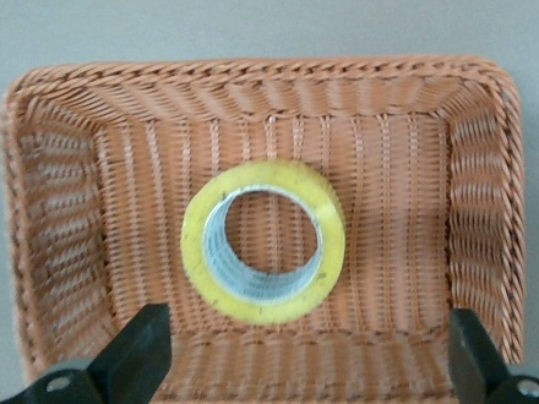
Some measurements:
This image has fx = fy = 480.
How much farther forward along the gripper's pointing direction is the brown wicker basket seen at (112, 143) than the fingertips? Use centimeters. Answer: 20.9
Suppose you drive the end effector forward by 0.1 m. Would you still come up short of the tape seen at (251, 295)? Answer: Yes.
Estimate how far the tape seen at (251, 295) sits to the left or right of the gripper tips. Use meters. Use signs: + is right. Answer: -0.053
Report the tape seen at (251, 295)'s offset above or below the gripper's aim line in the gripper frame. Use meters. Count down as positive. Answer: 0.052
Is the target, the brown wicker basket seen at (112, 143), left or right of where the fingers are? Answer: left
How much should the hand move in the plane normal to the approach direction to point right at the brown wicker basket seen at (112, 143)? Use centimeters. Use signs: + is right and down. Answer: -16.8, -5.3
